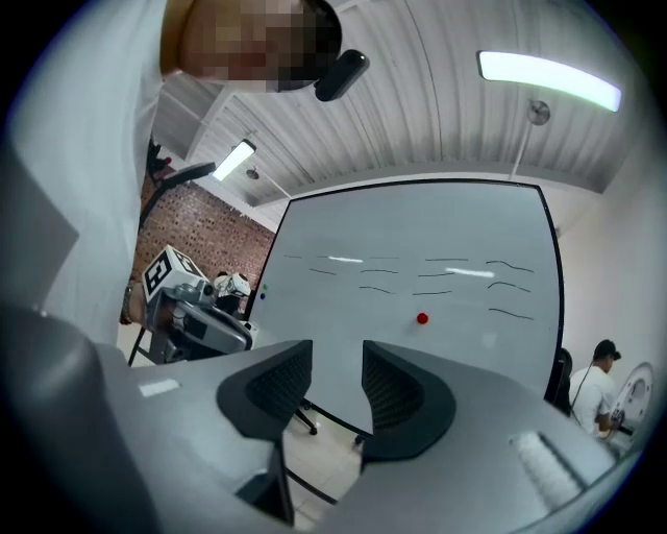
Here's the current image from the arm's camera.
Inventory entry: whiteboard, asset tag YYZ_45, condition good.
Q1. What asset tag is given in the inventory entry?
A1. YYZ_45

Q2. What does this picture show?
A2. It shows a room seen from a gripper's camera, with a whiteboard marked with short dark lines and a round red object, a person in white close by on the left, and another person in white at the right.

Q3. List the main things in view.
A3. Whiteboard, gripper jaws, people, ceiling lights, brick wall

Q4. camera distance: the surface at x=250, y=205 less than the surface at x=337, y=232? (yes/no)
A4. no

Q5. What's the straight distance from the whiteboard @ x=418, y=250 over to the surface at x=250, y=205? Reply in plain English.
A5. Close to 3.441 m.

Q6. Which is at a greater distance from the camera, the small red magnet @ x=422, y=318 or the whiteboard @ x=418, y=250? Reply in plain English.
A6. Probably the whiteboard.

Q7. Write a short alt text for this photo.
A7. A fisheye view past two dark gripper jaws toward a large whiteboard in a room with people.

